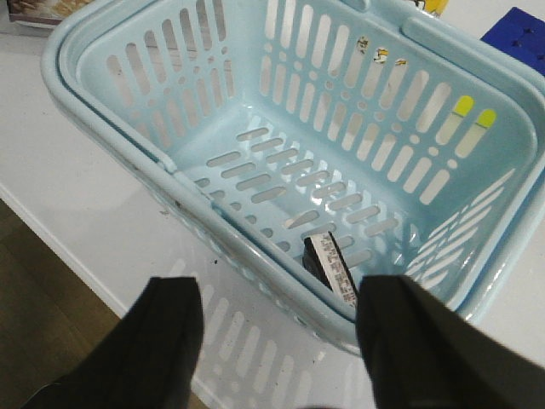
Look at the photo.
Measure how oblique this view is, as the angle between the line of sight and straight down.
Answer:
About 28°
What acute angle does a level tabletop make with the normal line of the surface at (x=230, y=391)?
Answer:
About 90°
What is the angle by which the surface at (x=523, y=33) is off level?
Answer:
About 1°
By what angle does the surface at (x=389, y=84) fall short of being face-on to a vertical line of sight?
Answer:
About 84°
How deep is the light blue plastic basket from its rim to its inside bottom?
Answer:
About 18 centimetres
